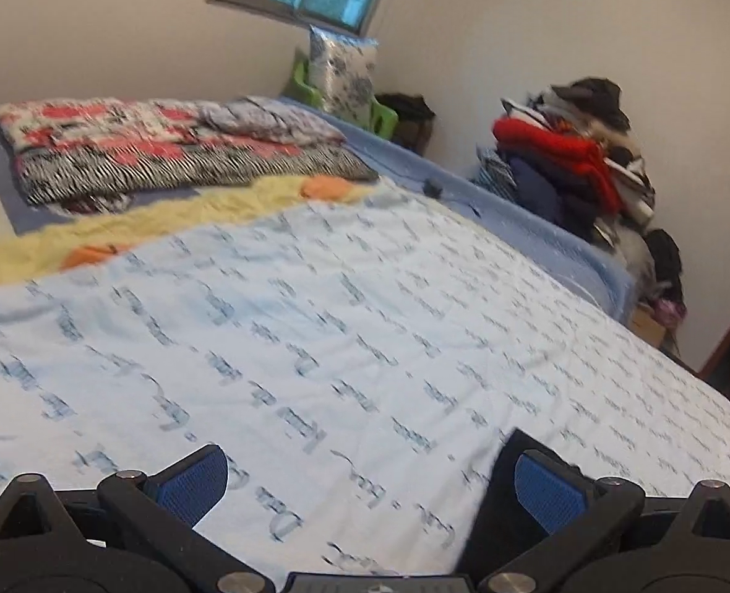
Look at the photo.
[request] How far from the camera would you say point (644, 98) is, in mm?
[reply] Around 2116 millimetres.
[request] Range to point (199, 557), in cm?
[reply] Around 6.4 centimetres.
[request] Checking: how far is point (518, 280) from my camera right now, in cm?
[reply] Depth: 80.7 centimetres.
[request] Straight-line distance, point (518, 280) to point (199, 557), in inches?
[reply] Roughly 31.7 inches.
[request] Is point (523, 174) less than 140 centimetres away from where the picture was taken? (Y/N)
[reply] N
